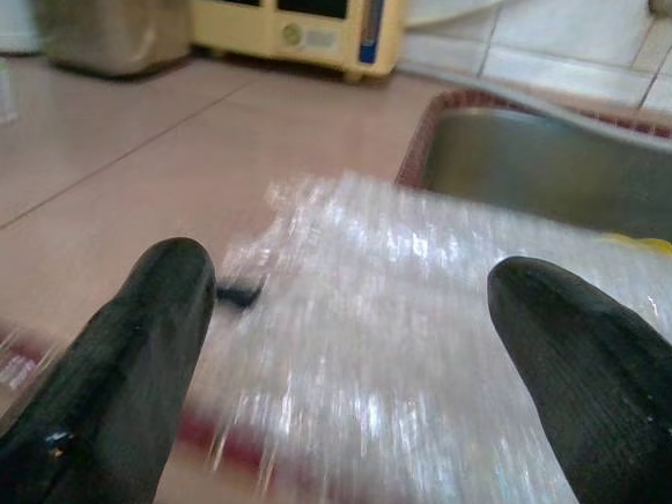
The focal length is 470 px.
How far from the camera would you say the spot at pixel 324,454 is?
Around 5.9 inches.
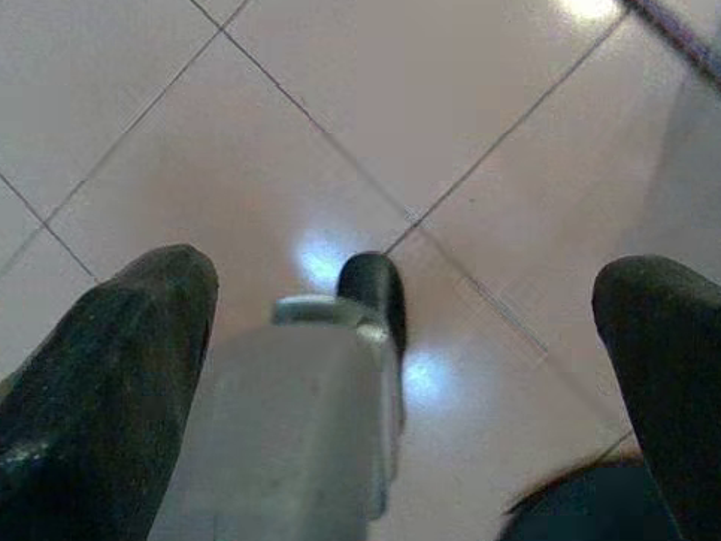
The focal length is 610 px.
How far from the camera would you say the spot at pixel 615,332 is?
Around 3.8 inches.
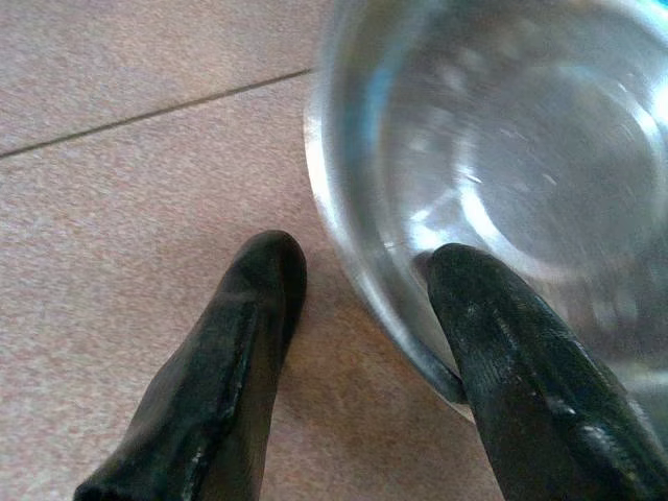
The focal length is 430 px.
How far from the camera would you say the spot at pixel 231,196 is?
Around 4.7 inches.
